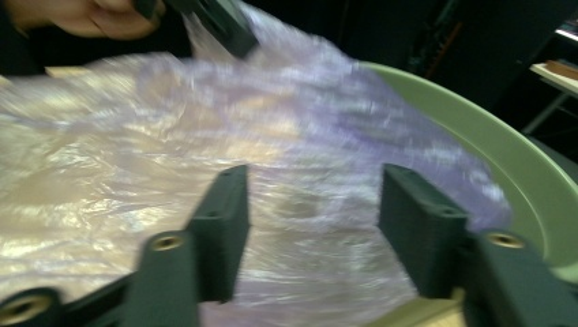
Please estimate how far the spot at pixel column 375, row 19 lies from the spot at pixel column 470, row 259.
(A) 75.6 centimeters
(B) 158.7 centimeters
(B)
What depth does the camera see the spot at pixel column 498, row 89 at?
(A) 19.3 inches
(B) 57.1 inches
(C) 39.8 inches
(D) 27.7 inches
(B)
